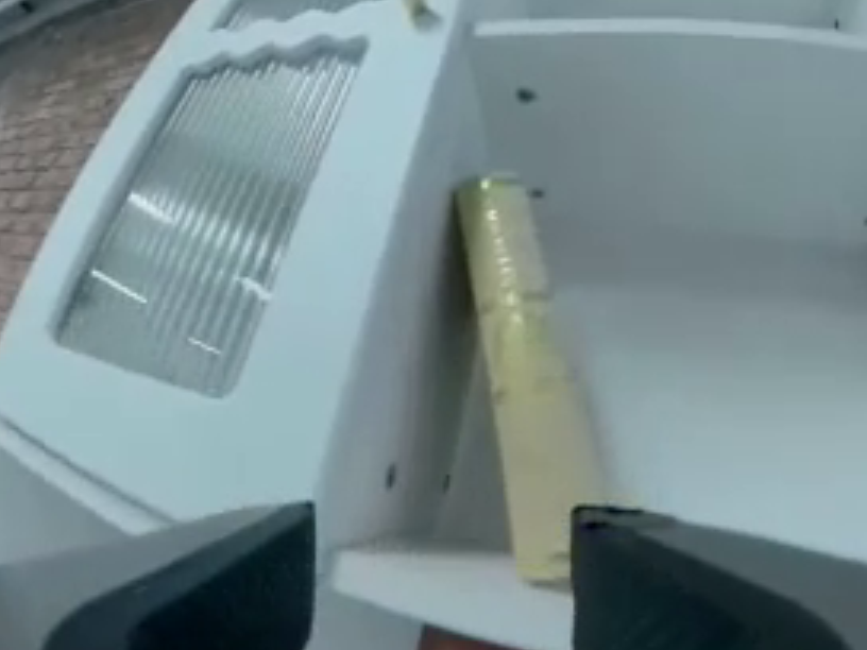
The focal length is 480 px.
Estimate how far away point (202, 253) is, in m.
0.269
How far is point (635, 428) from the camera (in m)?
0.386
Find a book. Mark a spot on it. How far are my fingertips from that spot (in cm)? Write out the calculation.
Where the fingertips would meet: pixel (399, 505), depth ~ 10.7 cm
Book: pixel (517, 377), depth ~ 23.8 cm
Forward = object depth - fingertip depth = 23.8 - 10.7 = 13.1 cm
Right of the fingertips ~ 5.2 cm
Down from the fingertips ~ -0.3 cm
Distance = sqrt(forward**2 + right**2 + down**2) = sqrt(13.1**2 + 5.2**2 + (-0.3)**2) = 14.1 cm
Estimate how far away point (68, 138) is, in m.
1.028
